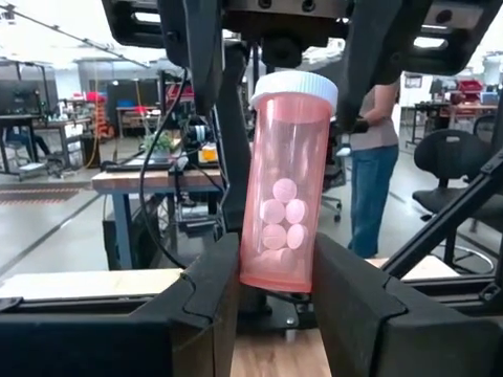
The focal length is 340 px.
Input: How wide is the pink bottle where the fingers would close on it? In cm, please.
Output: Looks like 2.4 centimeters.
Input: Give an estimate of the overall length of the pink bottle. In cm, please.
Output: around 7.3 centimeters
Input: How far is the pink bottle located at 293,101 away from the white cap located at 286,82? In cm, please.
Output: It's about 0.7 centimeters.
